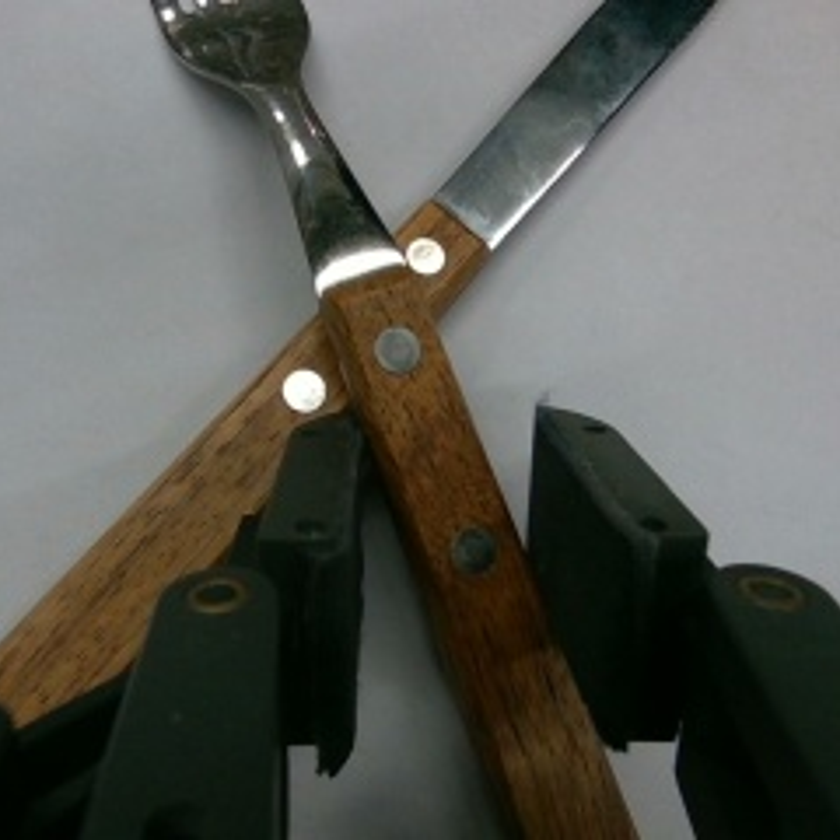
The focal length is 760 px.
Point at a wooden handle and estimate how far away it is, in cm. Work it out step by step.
Location: (537, 743)
Opposite edges: (421, 587), (518, 549)
Size in the image = √((518 − 421)² + (587 − 549)²) = 104 px
True size ≈ 1.2 cm
Distance from the camera = focal length × true size / size in the image = 760 × 1.2 / 104 = 8.8 cm
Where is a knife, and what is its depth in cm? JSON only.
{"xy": [71, 642], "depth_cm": 8.5}
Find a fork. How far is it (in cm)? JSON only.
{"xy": [239, 40], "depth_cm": 12.5}
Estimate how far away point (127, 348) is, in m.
0.11
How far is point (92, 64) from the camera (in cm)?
12.6
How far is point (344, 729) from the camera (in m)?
0.07
